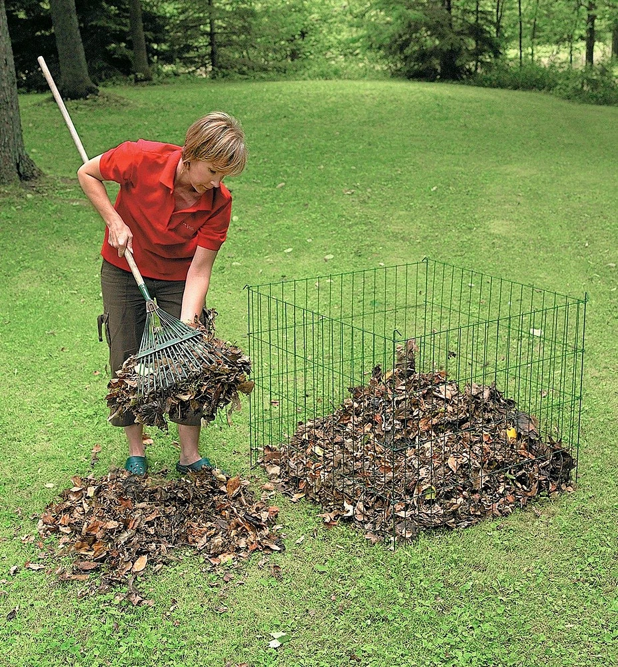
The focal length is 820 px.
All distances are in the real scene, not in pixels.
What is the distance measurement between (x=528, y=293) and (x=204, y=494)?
4339mm

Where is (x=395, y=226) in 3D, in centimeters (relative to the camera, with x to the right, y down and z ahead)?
(98, -121, 923)

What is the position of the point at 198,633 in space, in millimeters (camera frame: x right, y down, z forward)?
(-460, 1248, 3391)

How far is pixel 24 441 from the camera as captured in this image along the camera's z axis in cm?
491

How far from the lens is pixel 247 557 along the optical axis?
3.83 meters

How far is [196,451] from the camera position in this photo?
4.45 metres

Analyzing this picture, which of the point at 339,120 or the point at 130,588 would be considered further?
the point at 339,120

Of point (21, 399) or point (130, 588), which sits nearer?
point (130, 588)

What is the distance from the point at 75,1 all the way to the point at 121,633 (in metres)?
17.2

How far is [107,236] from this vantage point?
3.90 m

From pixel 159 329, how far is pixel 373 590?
1.53 metres

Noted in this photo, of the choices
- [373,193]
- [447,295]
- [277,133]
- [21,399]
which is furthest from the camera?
[277,133]

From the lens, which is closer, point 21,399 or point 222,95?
point 21,399

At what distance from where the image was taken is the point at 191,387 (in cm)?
360

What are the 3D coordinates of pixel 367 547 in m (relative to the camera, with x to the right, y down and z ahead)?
(0.28, 1.03, 3.92)

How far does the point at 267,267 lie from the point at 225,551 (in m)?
4.51

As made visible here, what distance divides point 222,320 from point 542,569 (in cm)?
370

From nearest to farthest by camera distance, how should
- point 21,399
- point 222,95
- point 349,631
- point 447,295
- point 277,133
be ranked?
1. point 349,631
2. point 21,399
3. point 447,295
4. point 277,133
5. point 222,95

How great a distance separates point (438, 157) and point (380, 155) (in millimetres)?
839

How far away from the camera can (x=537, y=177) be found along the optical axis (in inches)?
426

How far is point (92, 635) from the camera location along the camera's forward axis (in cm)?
335

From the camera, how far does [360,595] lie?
11.8 feet

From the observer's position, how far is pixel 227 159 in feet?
11.4
